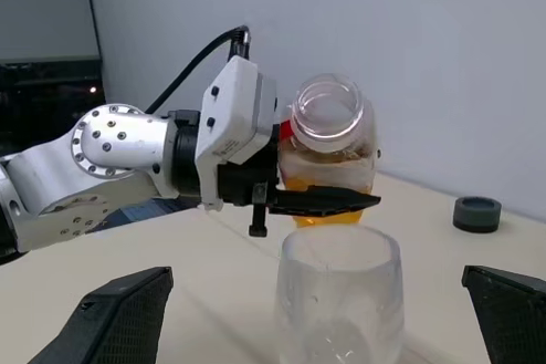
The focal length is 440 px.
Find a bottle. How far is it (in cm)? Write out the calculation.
Position in the image: (329, 139)
Edges: (327, 185), (330, 74)
Size in the image = √((330 − 327)² + (185 − 74)²) = 111 px
Real size ≈ 6.7 cm
Depth = focal length × real size ÷ size in the image = 440 × 6.7 ÷ 111 = 26.6 cm
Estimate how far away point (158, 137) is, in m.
0.278
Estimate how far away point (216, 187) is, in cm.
27.9
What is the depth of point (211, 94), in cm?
25.6
